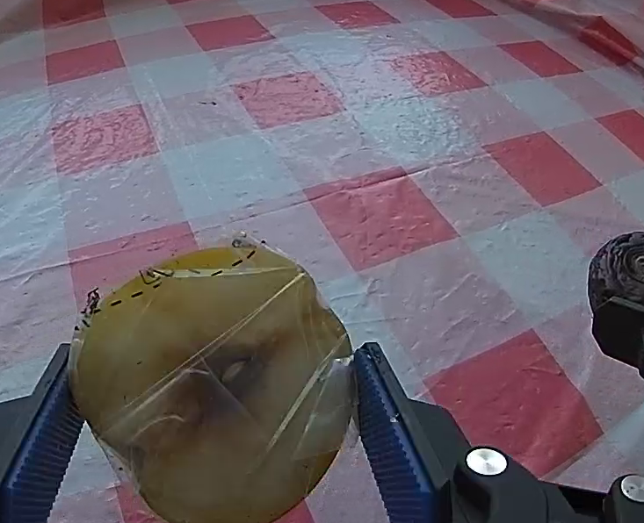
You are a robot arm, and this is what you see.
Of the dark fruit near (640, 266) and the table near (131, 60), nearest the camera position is the dark fruit.
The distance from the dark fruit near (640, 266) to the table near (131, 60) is 335 millimeters.
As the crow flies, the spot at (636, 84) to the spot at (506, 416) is 344 millimeters.
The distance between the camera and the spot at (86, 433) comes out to 165 millimeters.
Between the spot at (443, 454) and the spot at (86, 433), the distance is 131 millimeters.
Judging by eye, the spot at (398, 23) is 411 millimeters from the camera.
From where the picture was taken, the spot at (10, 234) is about 223 millimeters away.
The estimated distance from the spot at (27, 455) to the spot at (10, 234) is 186 millimeters.
